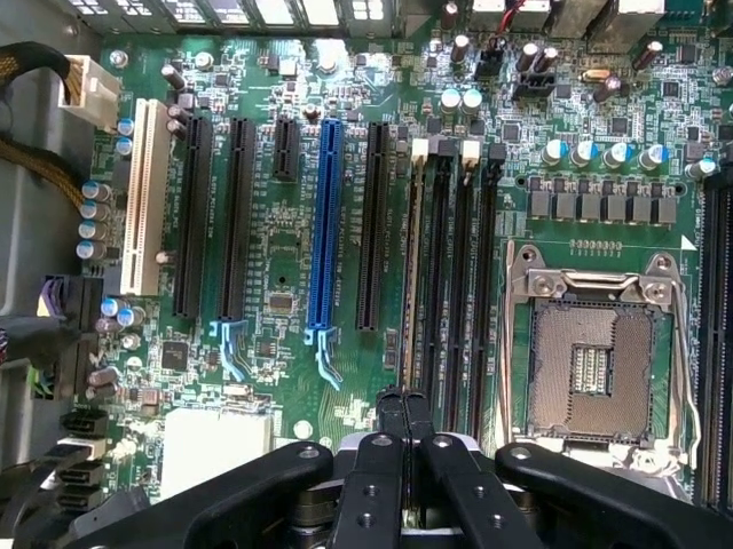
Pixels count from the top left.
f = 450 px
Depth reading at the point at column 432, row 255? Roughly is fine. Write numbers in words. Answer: eight inches
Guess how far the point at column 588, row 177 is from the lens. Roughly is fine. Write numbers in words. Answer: eight inches
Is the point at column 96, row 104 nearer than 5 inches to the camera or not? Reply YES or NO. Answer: NO
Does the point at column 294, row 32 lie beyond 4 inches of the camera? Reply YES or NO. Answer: YES
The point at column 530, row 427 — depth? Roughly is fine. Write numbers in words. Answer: seven inches
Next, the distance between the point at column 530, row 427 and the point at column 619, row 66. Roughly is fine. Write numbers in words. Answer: six inches
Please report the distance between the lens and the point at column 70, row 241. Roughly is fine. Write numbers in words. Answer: eight inches
